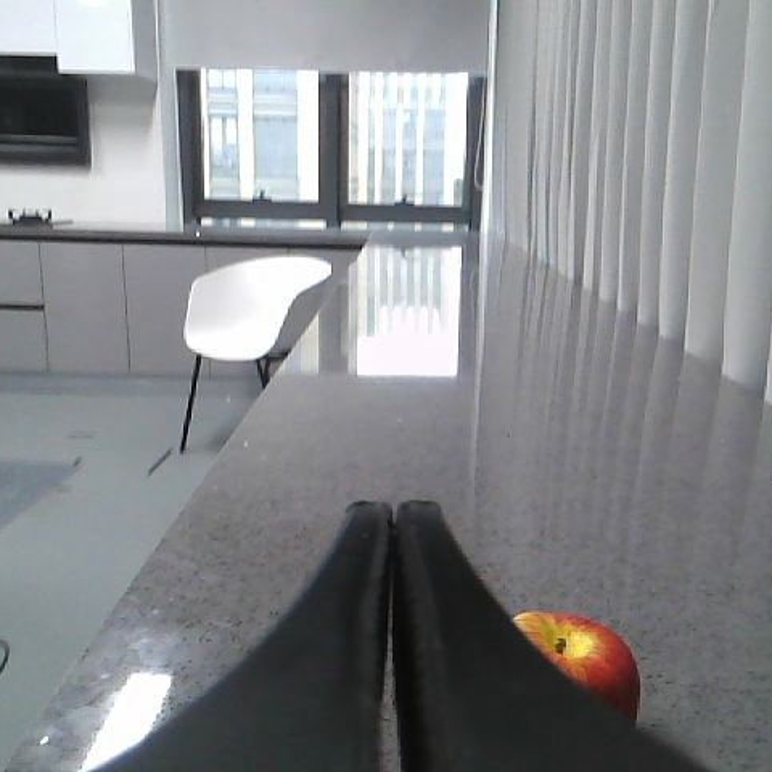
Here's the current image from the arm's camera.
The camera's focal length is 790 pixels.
remaining stroke from the jaw tips to the apple at pixel 583,652 ... 194 mm
gripper lateral delta to the apple at pixel 583,652 ... right: 89 mm
wrist frame vert delta from the gripper's centerline to the apple at pixel 583,652 ... down: 187 mm
